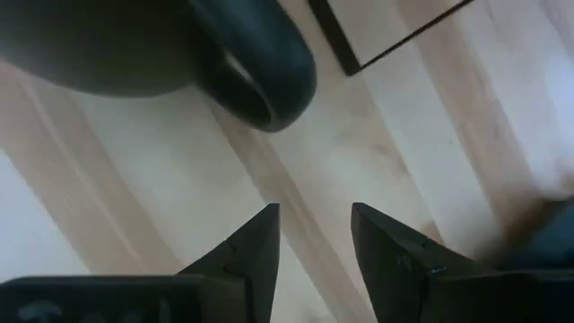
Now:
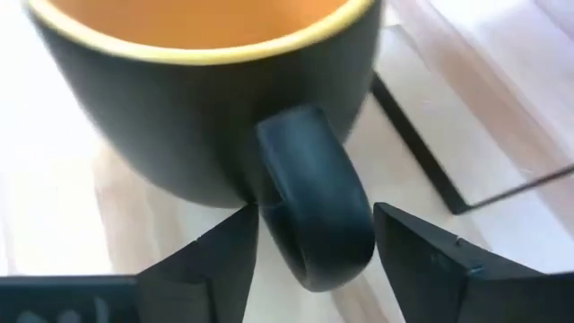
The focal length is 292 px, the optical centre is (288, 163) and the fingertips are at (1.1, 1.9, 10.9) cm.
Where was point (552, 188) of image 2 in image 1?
[425, 38]
